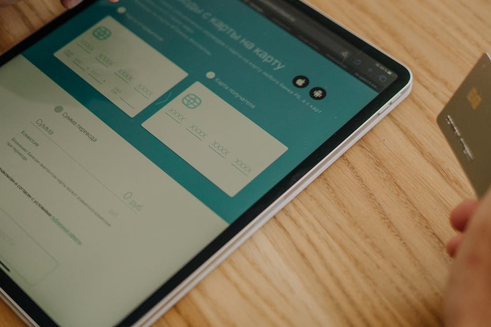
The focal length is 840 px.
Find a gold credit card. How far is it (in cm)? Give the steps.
Pixel: (483, 123)
Opposite edges: (478, 195), (488, 54)
Apparent size = √((488 - 478)² + (195 - 54)²) = 141 px
Physical size ≈ 7.0 cm
Distance = focal length × physical size / apparent size = 840 × 7.0 / 141 = 41.7 cm
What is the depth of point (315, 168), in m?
0.455
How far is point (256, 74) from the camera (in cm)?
48.8
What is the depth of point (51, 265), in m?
0.428
